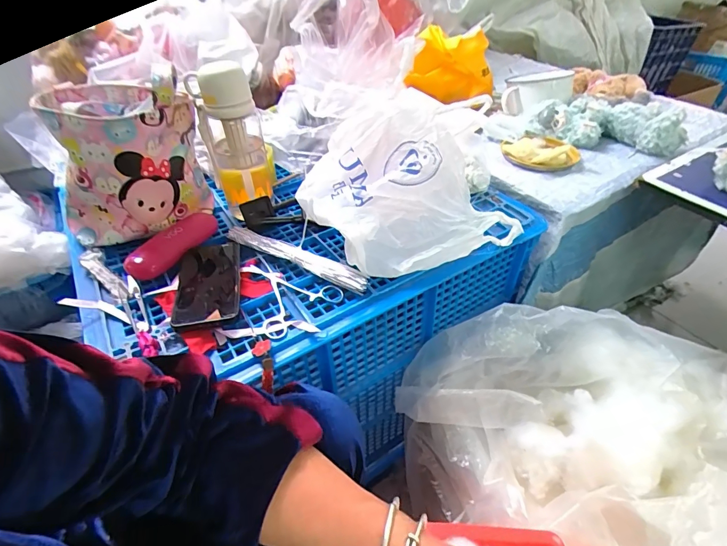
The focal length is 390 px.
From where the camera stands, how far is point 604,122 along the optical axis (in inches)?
32.07

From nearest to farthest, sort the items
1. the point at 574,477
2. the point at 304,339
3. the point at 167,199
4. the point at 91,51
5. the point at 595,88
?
the point at 304,339
the point at 574,477
the point at 167,199
the point at 91,51
the point at 595,88

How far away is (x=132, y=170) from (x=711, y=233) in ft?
4.557

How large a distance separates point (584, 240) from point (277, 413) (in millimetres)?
627

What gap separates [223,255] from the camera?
0.748m

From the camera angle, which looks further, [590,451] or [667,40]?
[667,40]

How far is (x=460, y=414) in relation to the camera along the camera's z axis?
1.763ft

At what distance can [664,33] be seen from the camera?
1350 millimetres

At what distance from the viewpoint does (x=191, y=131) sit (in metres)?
0.598

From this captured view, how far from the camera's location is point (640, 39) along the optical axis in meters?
1.331

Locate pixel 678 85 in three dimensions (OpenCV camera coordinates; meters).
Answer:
(1.277, -0.760, 1.590)

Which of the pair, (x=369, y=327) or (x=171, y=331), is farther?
(x=369, y=327)

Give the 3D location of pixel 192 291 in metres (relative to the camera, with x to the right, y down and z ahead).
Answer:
(-0.289, 0.031, 0.662)

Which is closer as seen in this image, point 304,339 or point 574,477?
point 304,339

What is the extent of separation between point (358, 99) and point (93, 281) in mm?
457

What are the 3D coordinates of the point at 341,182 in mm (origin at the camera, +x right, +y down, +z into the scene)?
(-30, -128, 552)

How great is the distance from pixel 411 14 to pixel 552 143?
532mm

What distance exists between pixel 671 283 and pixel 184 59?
1.434 m

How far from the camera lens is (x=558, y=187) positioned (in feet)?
2.270

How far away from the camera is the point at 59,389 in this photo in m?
0.240

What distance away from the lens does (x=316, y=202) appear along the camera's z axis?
53.1 cm

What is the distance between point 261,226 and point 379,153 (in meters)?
0.237

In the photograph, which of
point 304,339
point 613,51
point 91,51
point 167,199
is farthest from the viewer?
point 613,51
